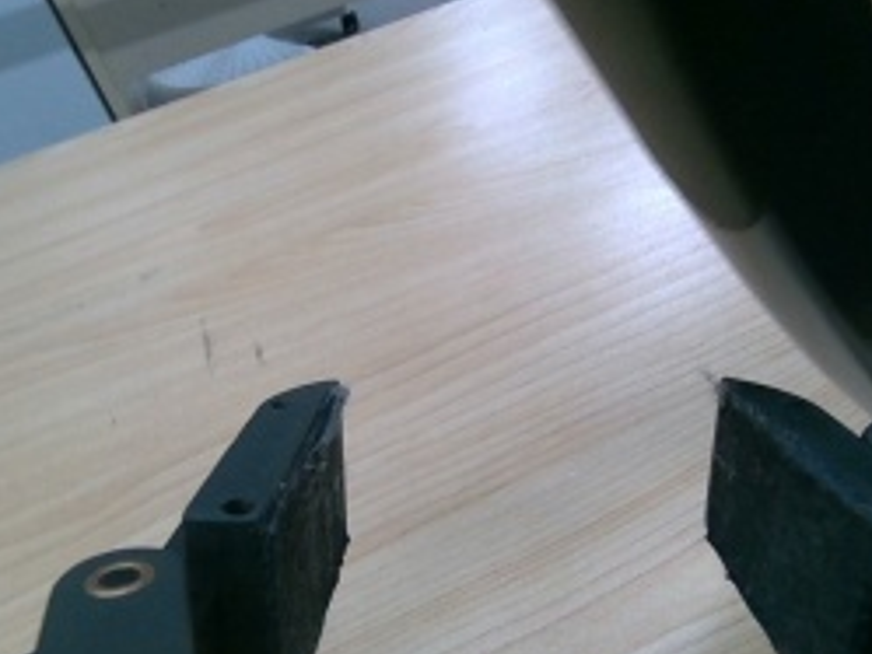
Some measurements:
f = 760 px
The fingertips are 0.111 m off the table.
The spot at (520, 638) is 0.000 m above the table.
